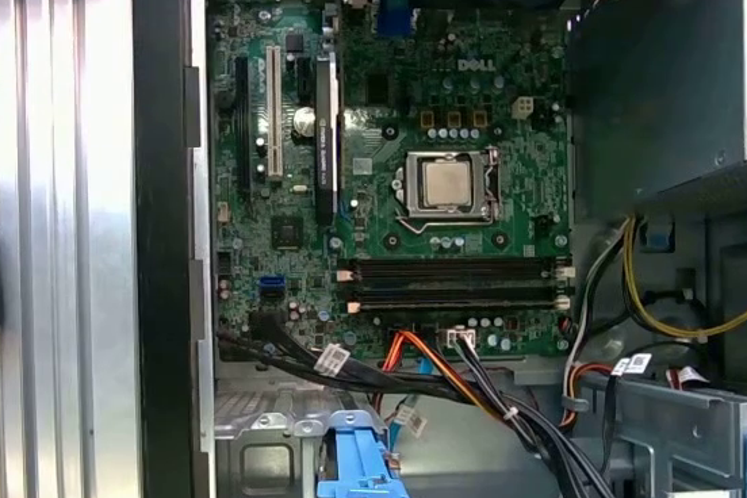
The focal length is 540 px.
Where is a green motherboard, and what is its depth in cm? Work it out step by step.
Location: (451, 137)
Endpoints: (387, 36), (392, 327)
Apparent span = √((392 - 387)² + (327 - 36)²) = 291 px
Real span ≈ 20.0 cm
Distance from the camera = focal length · real span / apparent span = 540 · 20.0 / 291 = 37.1 cm
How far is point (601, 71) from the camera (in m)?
0.34
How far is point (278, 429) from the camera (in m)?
0.22
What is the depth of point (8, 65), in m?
0.37
